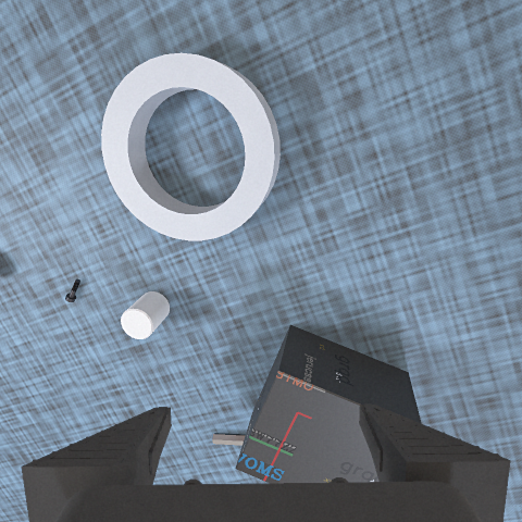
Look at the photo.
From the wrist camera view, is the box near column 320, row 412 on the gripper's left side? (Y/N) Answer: N.
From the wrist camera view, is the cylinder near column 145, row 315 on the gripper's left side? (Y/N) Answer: Y.
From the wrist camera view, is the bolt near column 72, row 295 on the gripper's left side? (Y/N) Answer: Y.
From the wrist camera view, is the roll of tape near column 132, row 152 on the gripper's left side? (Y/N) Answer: Y.
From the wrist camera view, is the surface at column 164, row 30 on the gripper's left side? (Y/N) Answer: Y.
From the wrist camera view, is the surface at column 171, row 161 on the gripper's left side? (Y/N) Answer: Y.
